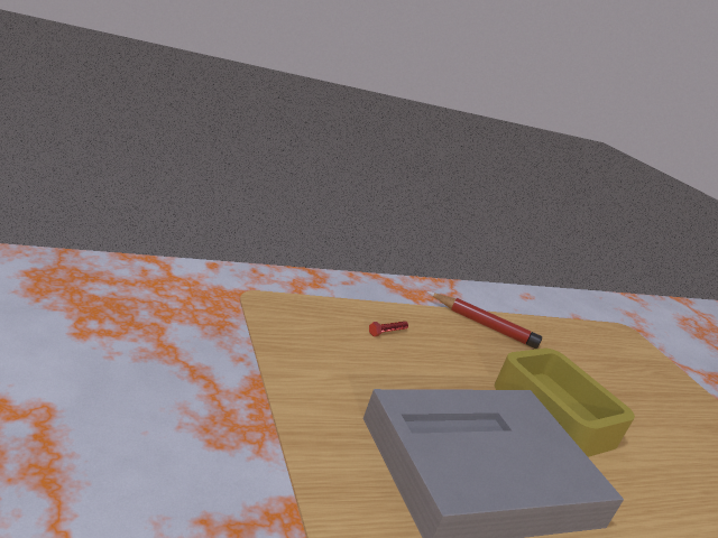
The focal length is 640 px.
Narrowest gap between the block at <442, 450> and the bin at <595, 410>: 0.4 cm
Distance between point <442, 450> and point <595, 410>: 15.3 cm
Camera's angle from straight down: 66°
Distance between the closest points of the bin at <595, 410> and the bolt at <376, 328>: 7.3 cm
